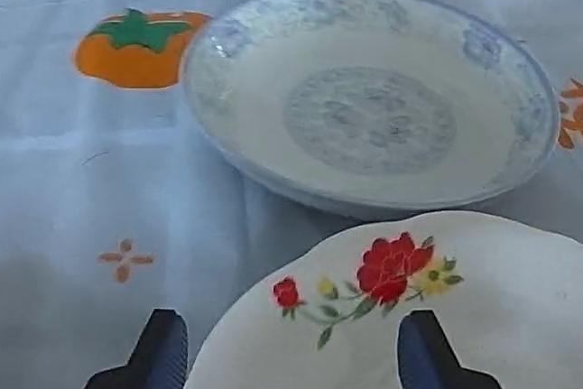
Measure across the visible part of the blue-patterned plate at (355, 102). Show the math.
Real size ~ 16.9 cm
Opposite edges: (182, 74), (557, 134)
Size in the image = sqrt((557 - 182)**2 + (134 - 74)**2) = 380 px
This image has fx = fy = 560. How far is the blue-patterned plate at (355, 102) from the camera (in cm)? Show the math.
Depth = focal length * real size / size in the image = 560 * 16.9 / 380 = 24.9 cm
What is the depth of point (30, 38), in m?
0.323
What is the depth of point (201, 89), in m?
0.246
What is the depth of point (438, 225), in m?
0.185
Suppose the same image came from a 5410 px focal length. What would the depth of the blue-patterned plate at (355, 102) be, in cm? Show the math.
Depth = focal length * real size / size in the image = 5410 * 16.9 / 380 = 240.6 cm
